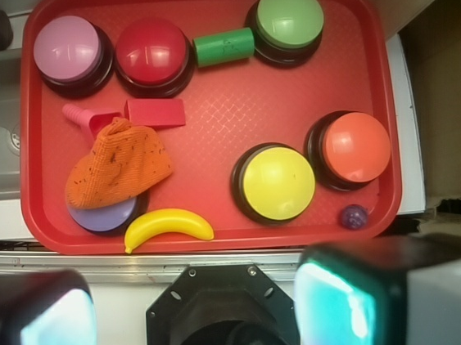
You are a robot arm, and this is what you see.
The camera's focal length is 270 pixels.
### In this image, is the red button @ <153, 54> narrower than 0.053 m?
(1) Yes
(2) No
(2) No

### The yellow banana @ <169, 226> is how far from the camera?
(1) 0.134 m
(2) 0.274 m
(2) 0.274 m

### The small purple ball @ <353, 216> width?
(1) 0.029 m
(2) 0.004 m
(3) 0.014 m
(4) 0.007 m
(1) 0.029 m

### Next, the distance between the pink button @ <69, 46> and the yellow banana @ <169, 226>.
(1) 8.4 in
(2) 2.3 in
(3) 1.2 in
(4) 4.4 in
(1) 8.4 in

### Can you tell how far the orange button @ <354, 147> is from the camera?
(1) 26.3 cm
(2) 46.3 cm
(1) 26.3 cm

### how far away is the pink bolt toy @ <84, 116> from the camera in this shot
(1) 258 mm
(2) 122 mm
(1) 258 mm

